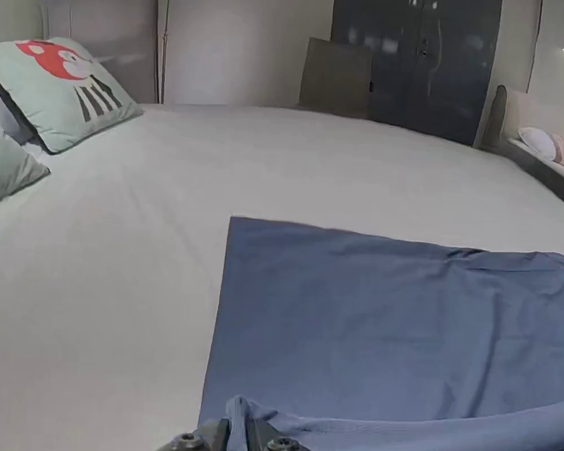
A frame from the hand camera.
Looking at this photo, what's the depth of the surface at [518, 304]? Roughly 301 millimetres
Looking at this photo, what's the depth of the surface at [241, 89]? Roughly 2481 millimetres
Looking at this photo, what's the depth of the surface at [158, 170]? Roughly 518 millimetres
Looking at this photo, what's the depth of the surface at [259, 46]? Roughly 2334 millimetres
